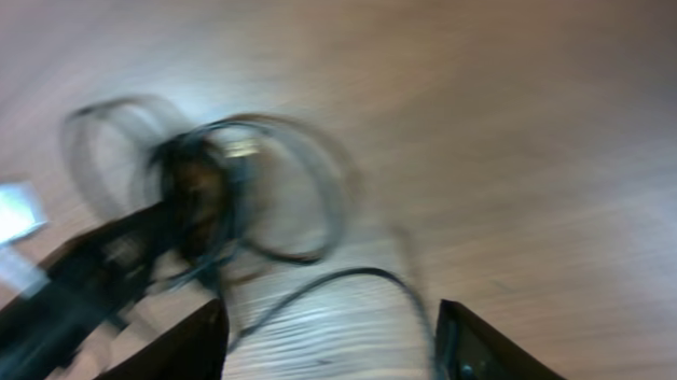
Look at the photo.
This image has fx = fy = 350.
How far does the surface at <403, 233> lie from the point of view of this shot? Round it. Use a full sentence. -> Looking through the camera, the surface at <403, 233> is about 27 centimeters away.
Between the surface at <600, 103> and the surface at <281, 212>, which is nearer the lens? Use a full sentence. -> In the depth comparison of the surface at <281, 212> and the surface at <600, 103>, the closer one is the surface at <600, 103>.
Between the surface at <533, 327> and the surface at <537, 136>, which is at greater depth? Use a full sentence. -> Of the surface at <533, 327> and the surface at <537, 136>, the more remote from the camera is the surface at <533, 327>.
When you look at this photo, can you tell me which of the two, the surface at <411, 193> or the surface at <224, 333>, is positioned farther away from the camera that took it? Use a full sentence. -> Between the surface at <411, 193> and the surface at <224, 333>, the object deeper in the scene is the surface at <411, 193>.
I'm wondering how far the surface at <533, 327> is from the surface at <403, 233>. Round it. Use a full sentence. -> Measured point to point, the surface at <403, 233> and the surface at <533, 327> are 12 centimeters apart.
